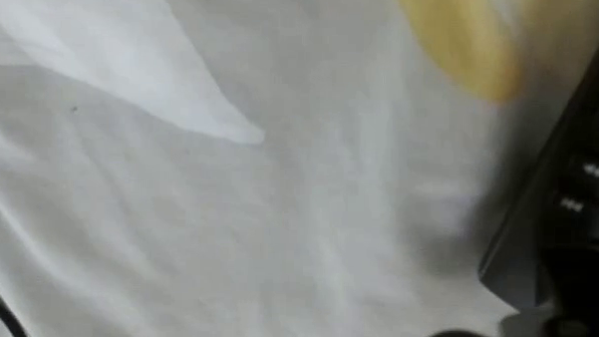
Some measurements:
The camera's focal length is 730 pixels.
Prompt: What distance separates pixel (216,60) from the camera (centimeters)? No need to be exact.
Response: ~19 centimeters.

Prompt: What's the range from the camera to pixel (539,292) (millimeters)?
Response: ~159 millimeters.

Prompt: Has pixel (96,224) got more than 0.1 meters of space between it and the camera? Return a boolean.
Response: True

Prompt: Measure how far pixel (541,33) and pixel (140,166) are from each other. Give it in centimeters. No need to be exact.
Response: ~12 centimeters.

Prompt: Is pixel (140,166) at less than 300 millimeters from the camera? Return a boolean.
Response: True

